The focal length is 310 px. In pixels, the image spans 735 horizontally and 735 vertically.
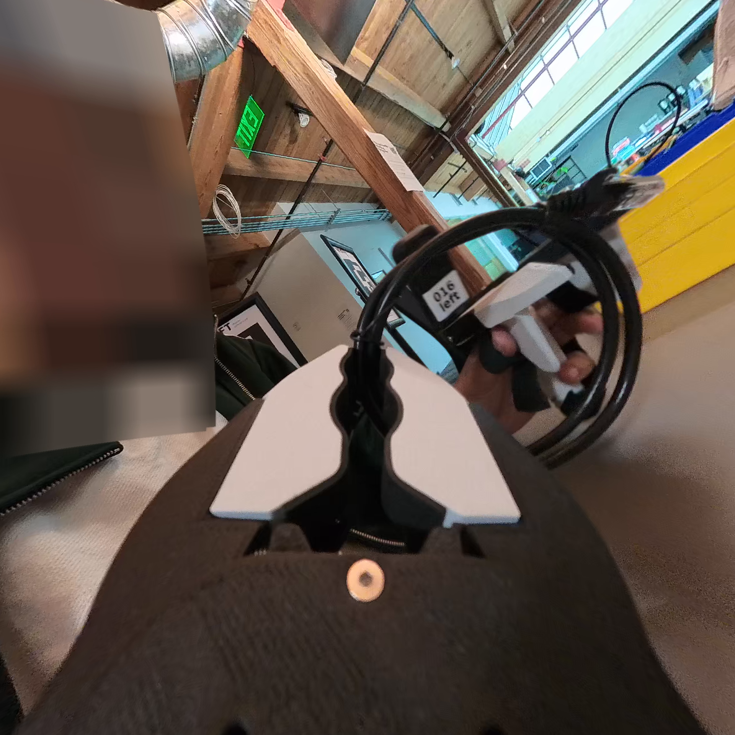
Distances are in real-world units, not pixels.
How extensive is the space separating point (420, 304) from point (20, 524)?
1.086ft

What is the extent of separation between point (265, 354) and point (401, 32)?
4.641 m

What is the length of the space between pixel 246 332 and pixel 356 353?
787 millimetres

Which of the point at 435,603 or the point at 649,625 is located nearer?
the point at 435,603

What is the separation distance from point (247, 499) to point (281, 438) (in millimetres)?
18

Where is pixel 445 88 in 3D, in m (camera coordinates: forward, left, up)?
(4.707, -1.183, 4.263)

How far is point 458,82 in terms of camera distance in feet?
15.601

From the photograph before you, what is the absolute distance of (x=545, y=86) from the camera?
4.992 meters

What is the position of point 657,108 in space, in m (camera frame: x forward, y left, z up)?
(4.424, -4.166, 3.710)

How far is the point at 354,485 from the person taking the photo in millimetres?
367

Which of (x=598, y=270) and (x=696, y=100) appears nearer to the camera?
(x=598, y=270)

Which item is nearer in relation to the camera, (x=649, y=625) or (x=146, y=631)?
(x=146, y=631)

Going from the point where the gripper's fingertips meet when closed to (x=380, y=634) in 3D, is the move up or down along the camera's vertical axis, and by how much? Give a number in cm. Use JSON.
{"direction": "down", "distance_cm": 4.6}

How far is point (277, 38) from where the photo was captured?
1.761m

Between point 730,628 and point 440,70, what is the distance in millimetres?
5984

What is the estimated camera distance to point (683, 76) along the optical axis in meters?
4.273

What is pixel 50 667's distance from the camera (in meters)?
0.178

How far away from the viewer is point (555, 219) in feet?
0.413

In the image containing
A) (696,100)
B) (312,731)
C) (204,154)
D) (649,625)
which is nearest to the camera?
(312,731)

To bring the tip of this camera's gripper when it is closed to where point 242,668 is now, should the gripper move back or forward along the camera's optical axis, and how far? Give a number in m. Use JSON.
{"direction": "back", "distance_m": 0.104}

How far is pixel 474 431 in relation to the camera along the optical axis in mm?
86

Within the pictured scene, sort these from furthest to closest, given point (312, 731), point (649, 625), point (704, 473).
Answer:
point (704, 473), point (649, 625), point (312, 731)

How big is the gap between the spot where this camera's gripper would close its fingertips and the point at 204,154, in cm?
301.4

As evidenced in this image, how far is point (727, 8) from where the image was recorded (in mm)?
770

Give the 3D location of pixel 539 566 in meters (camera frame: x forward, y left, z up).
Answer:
(0.057, -0.032, -0.037)

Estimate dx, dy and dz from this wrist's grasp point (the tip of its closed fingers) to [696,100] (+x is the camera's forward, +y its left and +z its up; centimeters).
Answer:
(394.8, -436.8, 353.2)

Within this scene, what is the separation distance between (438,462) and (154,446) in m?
0.301
